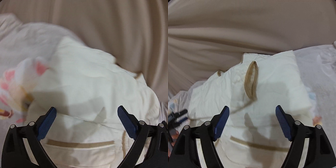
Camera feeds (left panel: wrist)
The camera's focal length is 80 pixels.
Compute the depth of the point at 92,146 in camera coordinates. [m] Around 0.139 m.
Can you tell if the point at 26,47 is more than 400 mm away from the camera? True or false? False.
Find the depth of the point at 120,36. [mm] 204 mm, roughly.
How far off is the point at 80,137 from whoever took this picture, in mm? Approximately 146 mm.
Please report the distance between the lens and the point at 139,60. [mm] Its depth is about 239 mm.
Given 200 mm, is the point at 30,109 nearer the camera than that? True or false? True.
